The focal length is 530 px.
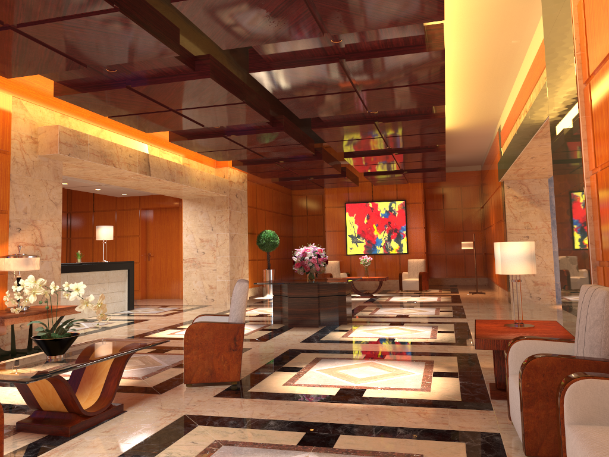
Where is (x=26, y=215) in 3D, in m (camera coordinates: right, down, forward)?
(-3.91, 0.12, 7.41)

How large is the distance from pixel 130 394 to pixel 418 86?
4796mm

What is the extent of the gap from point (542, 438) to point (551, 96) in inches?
164

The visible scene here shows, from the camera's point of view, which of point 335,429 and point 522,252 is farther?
point 522,252

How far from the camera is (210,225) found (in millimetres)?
13558

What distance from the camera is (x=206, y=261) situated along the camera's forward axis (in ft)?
44.3

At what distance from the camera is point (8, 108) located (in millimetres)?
7132

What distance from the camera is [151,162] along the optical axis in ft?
32.8

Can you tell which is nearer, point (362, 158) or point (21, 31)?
point (21, 31)

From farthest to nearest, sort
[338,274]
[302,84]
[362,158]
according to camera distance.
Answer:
[338,274], [362,158], [302,84]

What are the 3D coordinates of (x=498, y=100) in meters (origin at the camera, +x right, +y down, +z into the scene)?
(3.87, -2.14, 10.55)

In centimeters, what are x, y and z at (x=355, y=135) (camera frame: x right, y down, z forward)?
(90, -127, 933)

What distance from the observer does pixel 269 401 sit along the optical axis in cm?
436

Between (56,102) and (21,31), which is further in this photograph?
(56,102)

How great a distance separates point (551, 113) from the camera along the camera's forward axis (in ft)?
19.5

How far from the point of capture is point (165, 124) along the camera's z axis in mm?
8207

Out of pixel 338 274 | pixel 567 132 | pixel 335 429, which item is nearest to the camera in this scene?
pixel 335 429

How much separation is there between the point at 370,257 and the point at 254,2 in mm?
10726

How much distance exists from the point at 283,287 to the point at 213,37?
5171 millimetres

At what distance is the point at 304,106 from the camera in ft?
24.4

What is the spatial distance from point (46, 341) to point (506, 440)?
3215mm

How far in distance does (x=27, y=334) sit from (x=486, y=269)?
14344mm

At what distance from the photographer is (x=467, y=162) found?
17886mm
